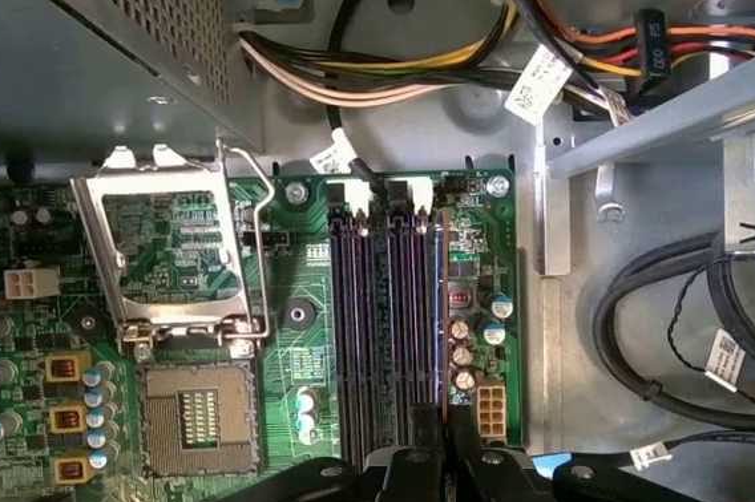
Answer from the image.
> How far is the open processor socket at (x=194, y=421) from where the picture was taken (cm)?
about 19.0 cm
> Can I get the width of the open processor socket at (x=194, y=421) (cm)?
about 4.0 cm
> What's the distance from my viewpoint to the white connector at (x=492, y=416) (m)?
about 0.185 m
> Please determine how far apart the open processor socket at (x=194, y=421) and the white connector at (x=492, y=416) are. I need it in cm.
about 10.7 cm
